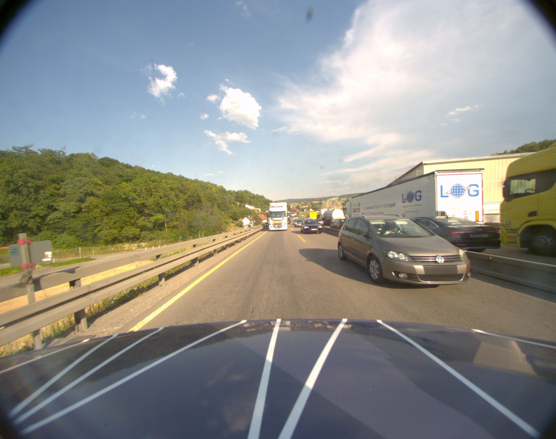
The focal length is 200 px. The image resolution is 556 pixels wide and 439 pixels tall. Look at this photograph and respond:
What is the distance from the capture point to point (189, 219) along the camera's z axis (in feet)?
257

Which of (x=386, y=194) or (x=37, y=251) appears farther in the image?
(x=37, y=251)

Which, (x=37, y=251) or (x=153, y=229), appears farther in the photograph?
(x=153, y=229)

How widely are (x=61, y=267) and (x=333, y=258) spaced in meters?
56.8

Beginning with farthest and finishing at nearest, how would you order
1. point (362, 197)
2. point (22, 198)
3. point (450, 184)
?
point (22, 198)
point (362, 197)
point (450, 184)

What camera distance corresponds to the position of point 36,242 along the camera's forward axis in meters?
53.9

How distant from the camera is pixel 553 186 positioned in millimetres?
6158

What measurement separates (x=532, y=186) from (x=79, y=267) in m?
59.2

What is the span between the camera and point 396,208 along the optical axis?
48.1 feet

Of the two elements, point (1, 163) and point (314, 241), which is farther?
point (1, 163)

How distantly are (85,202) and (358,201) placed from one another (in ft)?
243

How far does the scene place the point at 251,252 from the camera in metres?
10.00

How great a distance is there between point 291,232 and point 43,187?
263 feet

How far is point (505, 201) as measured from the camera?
24.7ft

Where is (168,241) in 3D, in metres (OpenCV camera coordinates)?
(-40.79, 7.11, 71.79)

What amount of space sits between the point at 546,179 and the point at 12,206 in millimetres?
91997

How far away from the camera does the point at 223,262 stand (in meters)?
7.81

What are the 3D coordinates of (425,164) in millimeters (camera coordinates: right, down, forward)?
(20215, -7908, 26873)

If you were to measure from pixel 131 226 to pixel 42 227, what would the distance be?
25922 millimetres

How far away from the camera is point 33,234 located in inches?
2319

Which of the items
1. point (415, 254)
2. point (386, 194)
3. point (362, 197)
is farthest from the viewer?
point (362, 197)

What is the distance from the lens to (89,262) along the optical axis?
43897 mm

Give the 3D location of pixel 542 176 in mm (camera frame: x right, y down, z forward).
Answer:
(8831, -1512, 6547)
